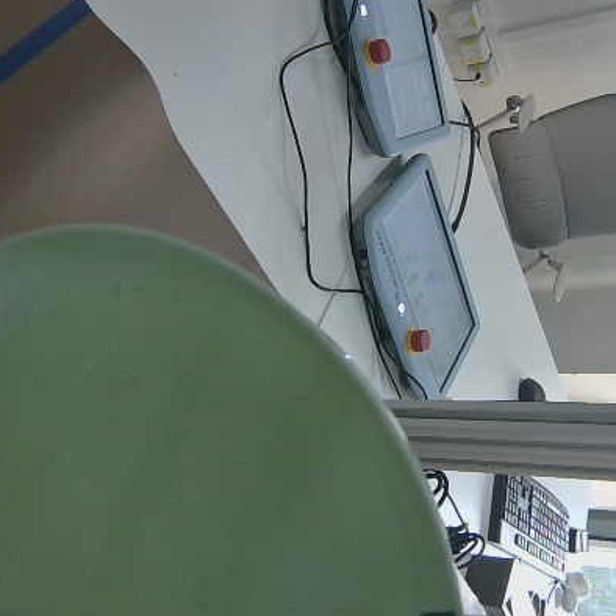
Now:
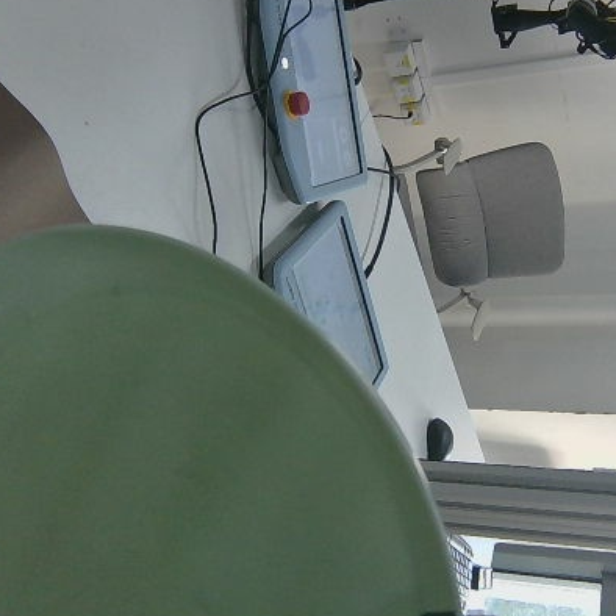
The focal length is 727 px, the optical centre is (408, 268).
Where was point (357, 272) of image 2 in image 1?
[444, 227]
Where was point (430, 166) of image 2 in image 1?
[503, 126]
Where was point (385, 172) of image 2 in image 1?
[465, 125]
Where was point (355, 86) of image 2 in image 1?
[432, 36]
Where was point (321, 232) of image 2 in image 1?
[407, 186]
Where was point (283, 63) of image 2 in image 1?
[362, 10]
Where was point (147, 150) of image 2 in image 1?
[235, 103]
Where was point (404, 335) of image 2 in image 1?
[491, 293]
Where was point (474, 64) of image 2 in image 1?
[542, 19]
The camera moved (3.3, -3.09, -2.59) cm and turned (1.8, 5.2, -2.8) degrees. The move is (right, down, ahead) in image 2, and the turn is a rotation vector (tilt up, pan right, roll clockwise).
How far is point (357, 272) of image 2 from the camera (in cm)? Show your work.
Same point in image 1: (444, 227)
Lens distortion: small
Corrected for the turn = (444, 227) rotated by (-1.8, -5.2, 2.8) degrees = (379, 250)
Shift in x = 379 − 357 = 22 px
Pixels from centre = 379 − 408 = -29 px
Depth = (focal length × move right − pixels from centre × move ahead) ÷ shift = (727 × 3.3 − (-29) × (-2.59)) ÷ 22 = (2399.1 − 75.11) ÷ 22 = 2323.99 ÷ 22 = 105.6 cm
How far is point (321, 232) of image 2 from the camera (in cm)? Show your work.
Same point in image 1: (407, 186)
Lens distortion: small
Corrected for the turn = (407, 186) rotated by (-1.8, -5.2, 2.8) degrees = (344, 207)
Shift in y = 207 − 232 = -25 px
Pixels from centre = 207 − 268 = -61 px
Depth = (focal length × move down − pixels from centre × move ahead) ÷ shift = (727 × (-3.09) − (-61) × (-2.59)) ÷ (-25) = (-2246.43 − 157.99) ÷ (-25) = -2404.42 ÷ (-25) = 96.2 cm
